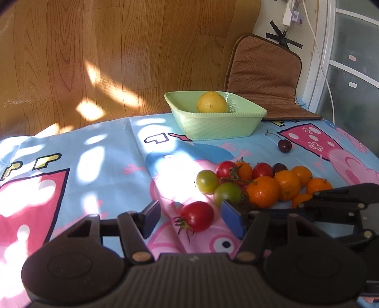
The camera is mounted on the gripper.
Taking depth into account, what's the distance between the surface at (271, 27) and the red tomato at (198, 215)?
Around 602mm
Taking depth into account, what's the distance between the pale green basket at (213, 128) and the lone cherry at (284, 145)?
Around 129mm
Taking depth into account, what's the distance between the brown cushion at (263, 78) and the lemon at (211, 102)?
Around 291mm
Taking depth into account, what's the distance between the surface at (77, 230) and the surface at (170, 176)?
Around 146mm
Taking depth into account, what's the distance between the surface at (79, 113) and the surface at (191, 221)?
Around 357mm
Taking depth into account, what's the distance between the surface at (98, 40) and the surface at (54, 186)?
Around 299mm
